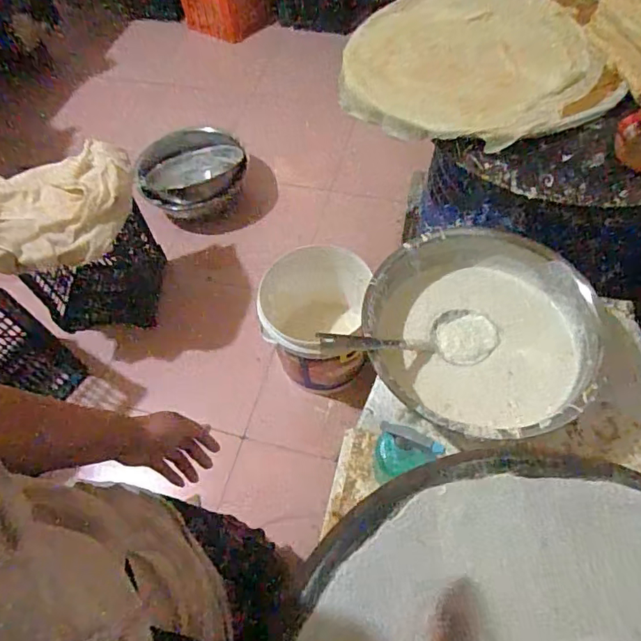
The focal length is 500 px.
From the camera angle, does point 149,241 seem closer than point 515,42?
No

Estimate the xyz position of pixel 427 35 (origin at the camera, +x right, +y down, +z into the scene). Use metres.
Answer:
(0.231, -0.614, 1.085)

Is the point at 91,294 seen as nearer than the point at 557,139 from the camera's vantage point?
No

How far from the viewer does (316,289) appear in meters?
1.555

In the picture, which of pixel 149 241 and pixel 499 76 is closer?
pixel 499 76

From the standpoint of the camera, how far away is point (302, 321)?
1.619 m

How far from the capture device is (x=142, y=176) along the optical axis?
176.0cm

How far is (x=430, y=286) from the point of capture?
968mm

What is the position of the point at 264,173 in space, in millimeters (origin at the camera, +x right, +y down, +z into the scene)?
(-216, -567, 1937)

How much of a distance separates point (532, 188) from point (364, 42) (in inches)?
20.61

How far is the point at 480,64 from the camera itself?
3.638ft

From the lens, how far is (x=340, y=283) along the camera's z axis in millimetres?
1522

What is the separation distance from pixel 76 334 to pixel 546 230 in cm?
141.5

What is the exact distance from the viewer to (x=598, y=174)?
2.797 feet

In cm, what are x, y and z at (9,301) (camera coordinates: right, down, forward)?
(-91.6, -5.6, 148.1)

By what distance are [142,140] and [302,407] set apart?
1.298 meters

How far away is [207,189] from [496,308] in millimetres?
1224

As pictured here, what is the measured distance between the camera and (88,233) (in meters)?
1.247

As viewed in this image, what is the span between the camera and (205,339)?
1.671m

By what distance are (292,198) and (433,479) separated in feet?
5.222

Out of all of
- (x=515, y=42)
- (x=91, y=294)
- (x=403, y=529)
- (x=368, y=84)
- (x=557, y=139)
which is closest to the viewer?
(x=403, y=529)

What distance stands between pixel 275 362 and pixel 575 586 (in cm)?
115.1

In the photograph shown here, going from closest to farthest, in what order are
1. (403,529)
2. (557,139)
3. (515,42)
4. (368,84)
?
(403,529)
(557,139)
(515,42)
(368,84)
